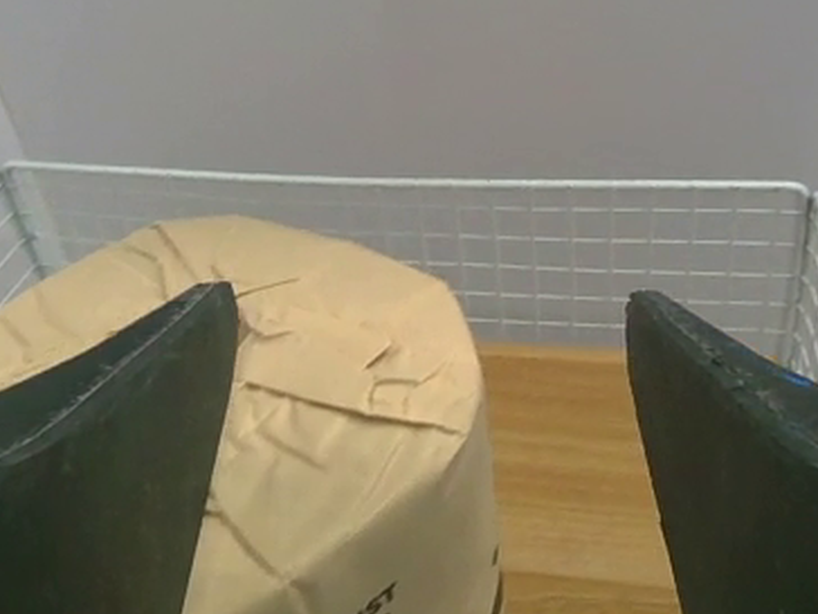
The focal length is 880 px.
To grasp the tan-wrapped paper towel roll, the jaws have to slide left.
